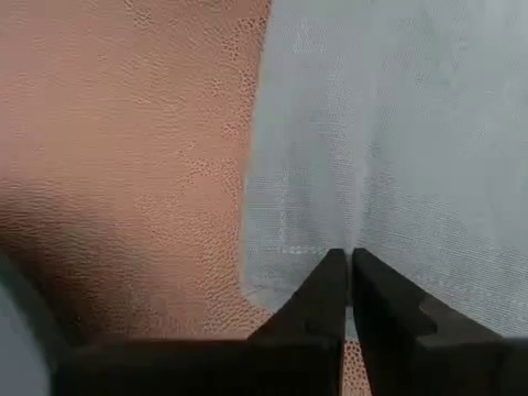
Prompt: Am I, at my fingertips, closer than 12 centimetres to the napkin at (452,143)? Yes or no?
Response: Yes.

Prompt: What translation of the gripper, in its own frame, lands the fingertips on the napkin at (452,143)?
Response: Right: 3.5 centimetres, up: 3.2 centimetres, forward: 1.8 centimetres.

